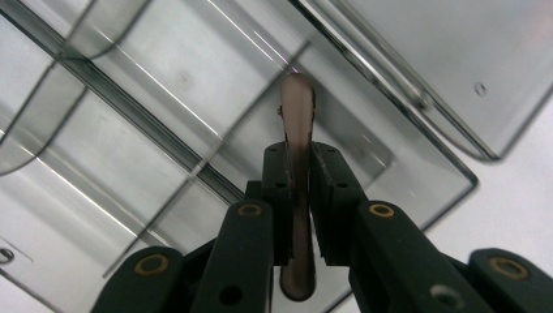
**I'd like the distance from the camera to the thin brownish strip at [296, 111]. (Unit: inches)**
The camera is 3.5 inches from the thin brownish strip at [296, 111].

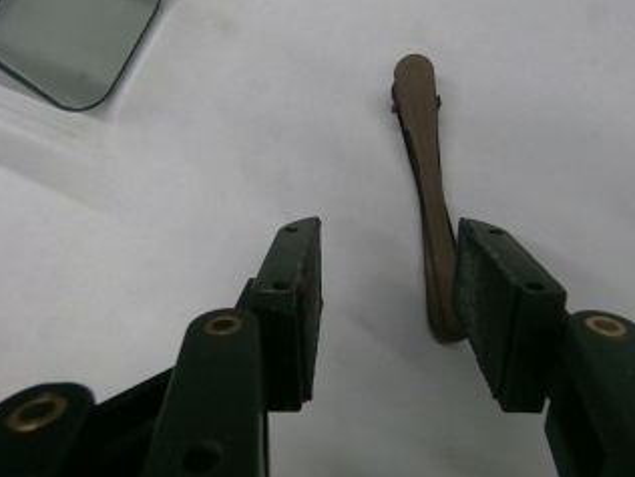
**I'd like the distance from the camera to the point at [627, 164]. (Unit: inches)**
The camera is 4.8 inches from the point at [627, 164].

